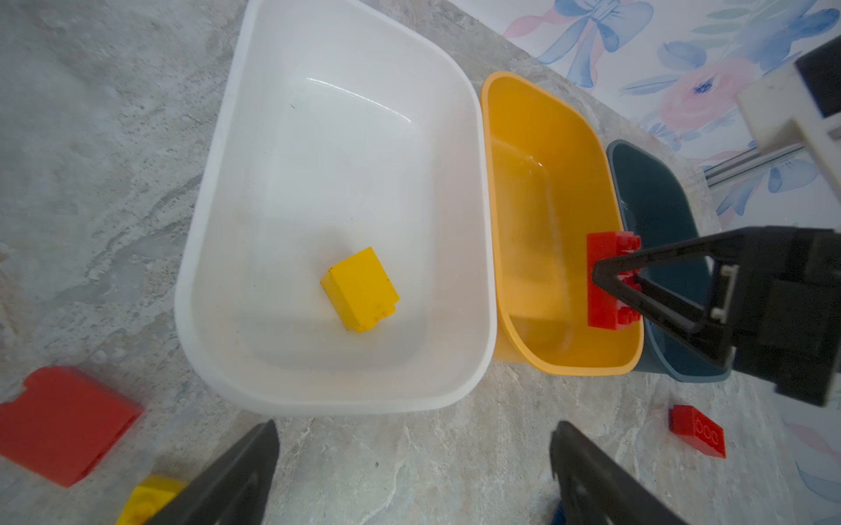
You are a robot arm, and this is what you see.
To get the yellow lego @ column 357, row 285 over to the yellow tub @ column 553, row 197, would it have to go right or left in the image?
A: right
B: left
A
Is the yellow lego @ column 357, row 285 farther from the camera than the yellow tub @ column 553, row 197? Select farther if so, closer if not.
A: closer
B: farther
A
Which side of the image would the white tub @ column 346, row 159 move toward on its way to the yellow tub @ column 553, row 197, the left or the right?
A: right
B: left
A
